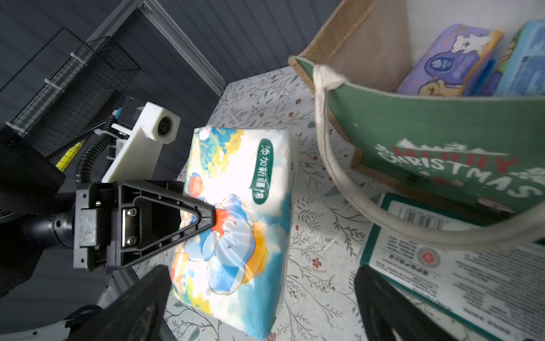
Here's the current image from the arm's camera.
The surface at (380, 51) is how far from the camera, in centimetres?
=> 21.7 cm
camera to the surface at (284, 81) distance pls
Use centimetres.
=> 57.9 cm
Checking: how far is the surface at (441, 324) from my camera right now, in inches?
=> 7.9 in
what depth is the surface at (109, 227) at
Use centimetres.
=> 14.7 cm
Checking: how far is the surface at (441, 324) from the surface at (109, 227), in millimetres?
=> 331 mm
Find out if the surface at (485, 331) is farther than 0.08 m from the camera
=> Yes
